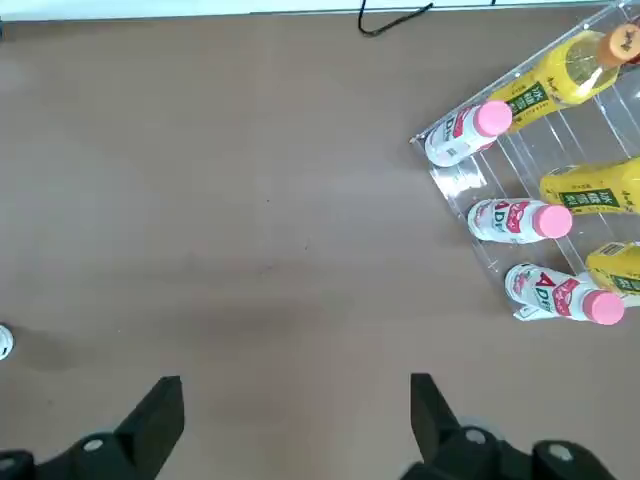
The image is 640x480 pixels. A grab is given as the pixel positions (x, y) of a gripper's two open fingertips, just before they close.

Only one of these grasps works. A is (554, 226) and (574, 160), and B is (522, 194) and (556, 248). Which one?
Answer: B

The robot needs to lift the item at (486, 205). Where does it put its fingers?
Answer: [[533, 248], [535, 194]]

